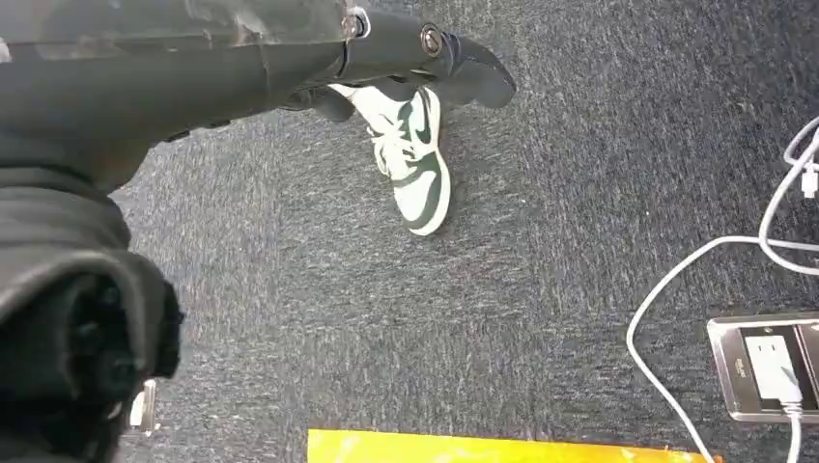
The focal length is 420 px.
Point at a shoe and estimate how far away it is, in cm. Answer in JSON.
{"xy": [405, 121], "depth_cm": 60.3}
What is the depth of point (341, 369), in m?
0.660
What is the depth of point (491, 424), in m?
0.534
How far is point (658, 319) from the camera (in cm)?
46.7
